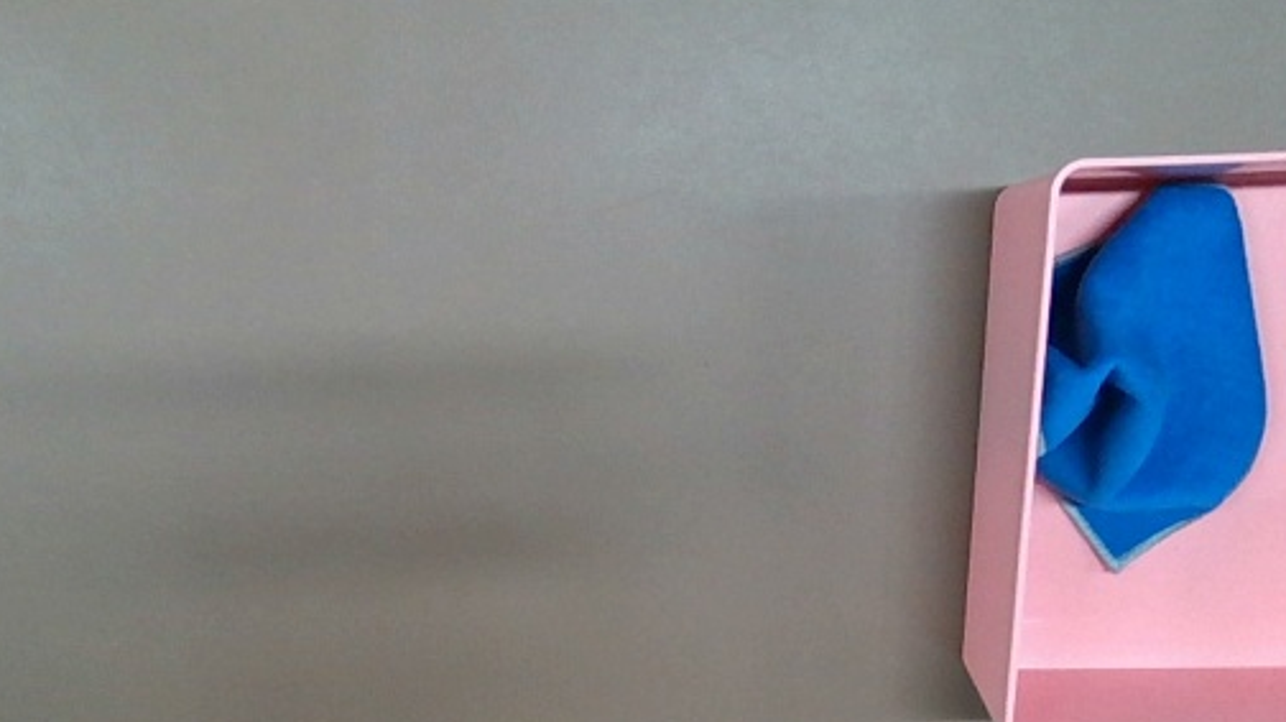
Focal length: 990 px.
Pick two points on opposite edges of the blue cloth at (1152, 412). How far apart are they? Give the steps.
Real span: about 20.7 cm
Opposite edges: (1152, 192), (1152, 544)
Span in the image = 544 - 192 = 352 px
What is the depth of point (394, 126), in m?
0.576
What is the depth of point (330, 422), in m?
0.624
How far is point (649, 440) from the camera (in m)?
0.613
